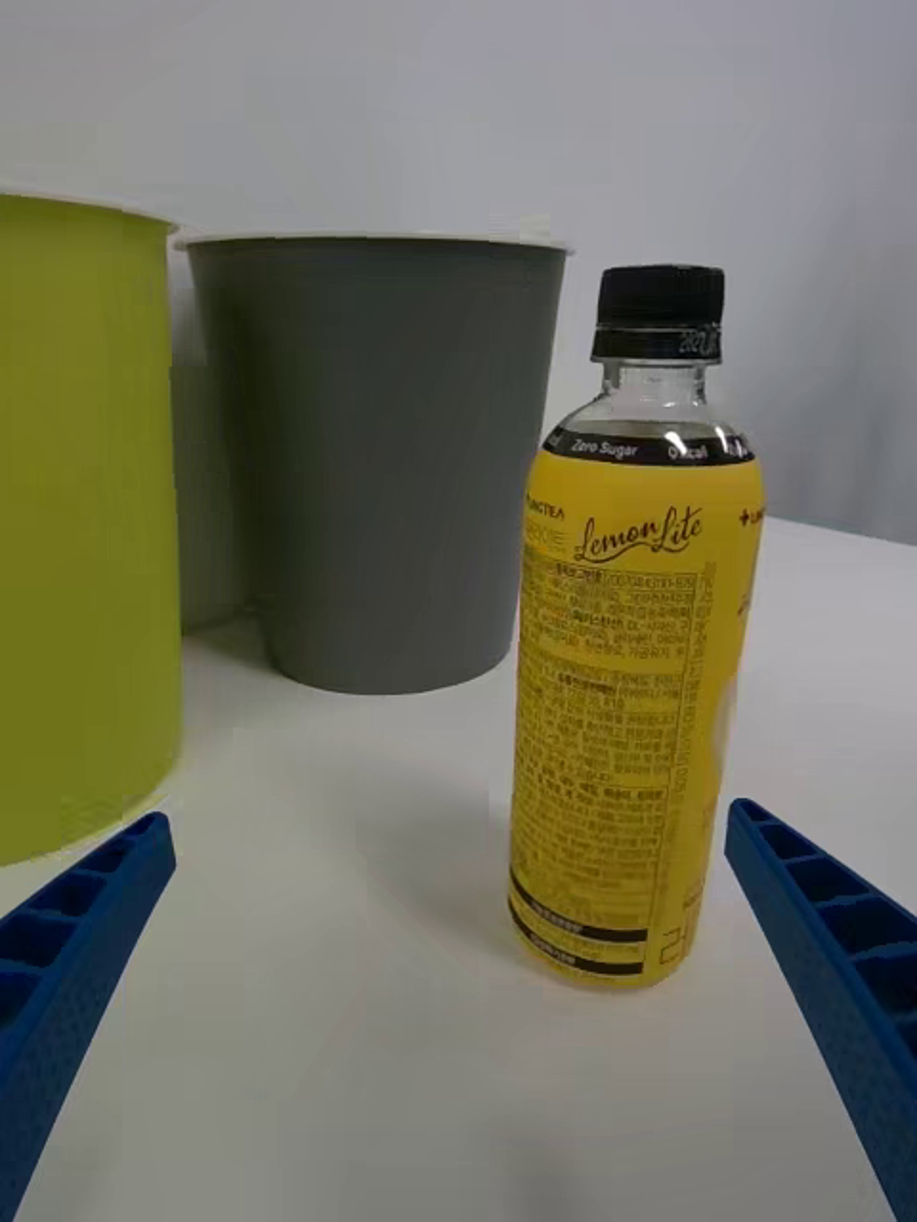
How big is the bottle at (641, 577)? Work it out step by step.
Actual size ≈ 20.3 cm
Edge pixels: (623, 984), (655, 265)
Apparent size = √((655 - 623)² + (984 - 265)²) = 720 px
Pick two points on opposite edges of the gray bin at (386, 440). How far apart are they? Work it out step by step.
Actual size ≈ 22.6 cm
Edge pixels: (376, 239), (376, 692)
Apparent size = 692 - 239 = 453 px
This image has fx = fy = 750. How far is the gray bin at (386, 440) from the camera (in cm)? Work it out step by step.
Depth = focal length × actual size / apparent size = 750 × 22.6 / 453 = 37.4 cm
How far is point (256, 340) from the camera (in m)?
0.349
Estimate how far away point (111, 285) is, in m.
0.249
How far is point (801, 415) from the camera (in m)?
0.985
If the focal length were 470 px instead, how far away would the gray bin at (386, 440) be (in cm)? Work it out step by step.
Depth = focal length × actual size / apparent size = 470 × 22.6 / 453 = 23.4 cm
